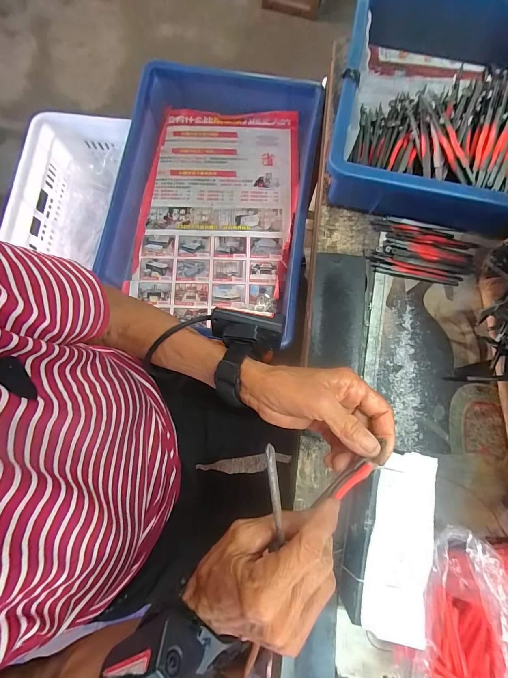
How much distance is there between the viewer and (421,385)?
1.142 feet

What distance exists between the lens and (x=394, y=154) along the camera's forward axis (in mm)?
345

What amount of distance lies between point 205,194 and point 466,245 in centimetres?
38.8

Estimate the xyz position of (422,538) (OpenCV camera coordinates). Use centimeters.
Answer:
(15.4, 18.3, 27.6)

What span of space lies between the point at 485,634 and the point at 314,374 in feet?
0.90

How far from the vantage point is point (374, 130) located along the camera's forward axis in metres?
0.35

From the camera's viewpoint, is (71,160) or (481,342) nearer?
(481,342)

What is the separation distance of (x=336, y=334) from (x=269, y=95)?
1.349 ft

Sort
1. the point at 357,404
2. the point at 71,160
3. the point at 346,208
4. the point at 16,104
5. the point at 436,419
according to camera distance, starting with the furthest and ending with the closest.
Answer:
the point at 16,104 > the point at 71,160 > the point at 346,208 > the point at 436,419 > the point at 357,404

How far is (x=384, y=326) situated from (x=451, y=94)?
251mm

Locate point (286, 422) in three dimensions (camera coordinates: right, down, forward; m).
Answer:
(0.028, 0.073, 0.263)

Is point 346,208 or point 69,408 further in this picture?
point 346,208

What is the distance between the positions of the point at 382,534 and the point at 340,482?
0.334ft

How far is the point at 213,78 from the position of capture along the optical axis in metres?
0.47

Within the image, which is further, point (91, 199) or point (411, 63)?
point (91, 199)

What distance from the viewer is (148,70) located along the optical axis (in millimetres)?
460

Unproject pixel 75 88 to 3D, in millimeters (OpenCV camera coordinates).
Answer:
(-678, -953, 1147)

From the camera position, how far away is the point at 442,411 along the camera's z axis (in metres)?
0.34

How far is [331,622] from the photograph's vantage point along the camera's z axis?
298mm

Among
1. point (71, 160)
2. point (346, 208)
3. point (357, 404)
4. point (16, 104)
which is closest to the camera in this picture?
point (357, 404)

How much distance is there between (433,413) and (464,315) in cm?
12.5

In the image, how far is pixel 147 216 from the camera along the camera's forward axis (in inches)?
19.48

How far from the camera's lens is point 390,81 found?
16.19 inches
